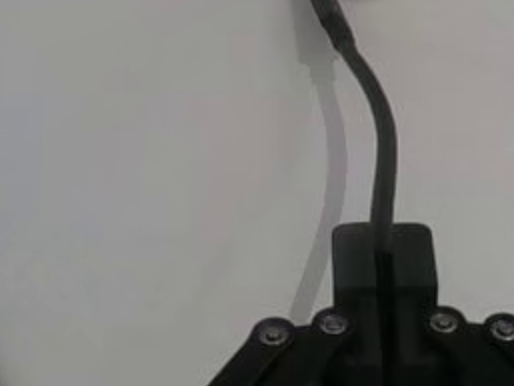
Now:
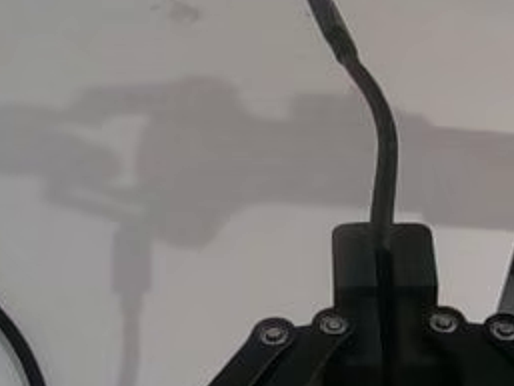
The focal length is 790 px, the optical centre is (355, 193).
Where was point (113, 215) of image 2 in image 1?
[82, 132]
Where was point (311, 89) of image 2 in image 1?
out of view
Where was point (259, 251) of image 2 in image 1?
[282, 140]
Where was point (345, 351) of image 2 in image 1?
on the gripper
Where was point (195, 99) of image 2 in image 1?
out of view
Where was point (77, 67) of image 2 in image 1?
out of view
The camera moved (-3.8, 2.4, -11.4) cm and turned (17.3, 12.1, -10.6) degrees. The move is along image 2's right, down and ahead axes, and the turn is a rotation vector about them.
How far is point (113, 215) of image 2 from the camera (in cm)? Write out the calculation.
Match in image 1: (82, 132)
Lens distortion: small
With the camera's turn undone = (82, 132) rotated by (-17.3, -12.1, 10.6) degrees = (-133, 307)
Parallax in x = -133 − 113 = -246 px
Pixels from centre = -133 − 355 = -488 px
Depth = (focal length × move right − pixels from centre × move ahead) ÷ parallax = (790 × (-3.8) − (-488) × (-11.4)) ÷ (-246) = (-3002 − 5563.2) ÷ (-246) = -8565.2 ÷ (-246) = 34.8 cm
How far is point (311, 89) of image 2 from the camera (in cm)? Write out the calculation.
Match in image 1: out of view, so can't triangulate
Depth by eye ≈ 46.8 cm
